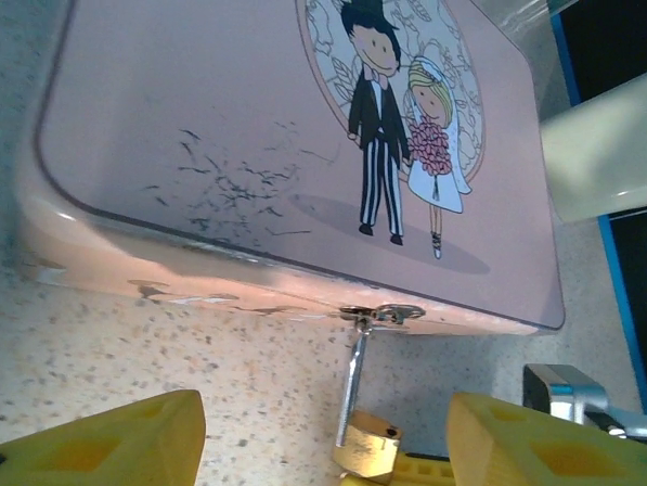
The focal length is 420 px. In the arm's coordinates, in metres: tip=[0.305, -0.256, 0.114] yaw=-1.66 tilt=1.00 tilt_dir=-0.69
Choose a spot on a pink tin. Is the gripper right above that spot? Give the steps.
Pink tin: pixel (190, 130)
Where the gripper would land: (269, 410)
Gap right in the image ≈ -0.030 m
Gap up in the image ≈ 0.070 m
Image right, in the arm's axes = (cos(yaw), sin(yaw)) = (cos(-1.66), sin(-1.66)) = (-0.089, -0.996)
Image up, in the arm's axes = (-sin(yaw), cos(yaw)) = (0.996, -0.089)
Move = gap right × image right + gap up × image up = -0.030 × (-0.089, -0.996) + 0.070 × (0.996, -0.089) = (0.072, 0.024) m
New position = tip + move = (0.305, -0.256) + (0.072, 0.024) = (0.377, -0.232) m
Distance to move = √(0.072² + 0.024²) = 0.076 m
Lined up (within 0.02 m)? 0.076 ≥ 0.02, so no
